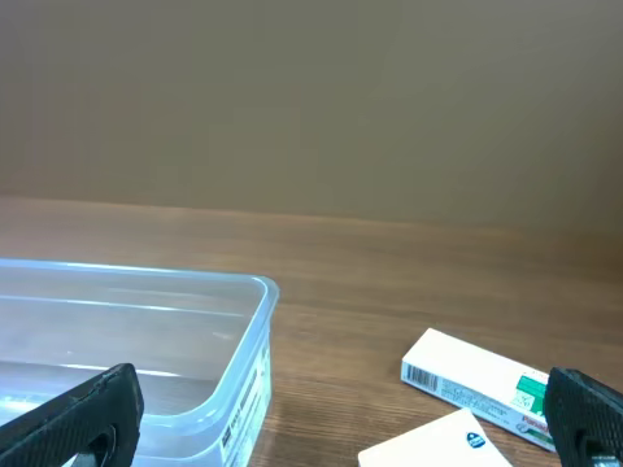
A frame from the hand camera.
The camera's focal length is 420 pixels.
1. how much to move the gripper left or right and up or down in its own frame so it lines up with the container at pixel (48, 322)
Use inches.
9.6 inches to the left, 5.2 inches down
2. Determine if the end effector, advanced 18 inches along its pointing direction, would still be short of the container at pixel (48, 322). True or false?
false
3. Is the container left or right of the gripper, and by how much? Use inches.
9.6 inches to the left
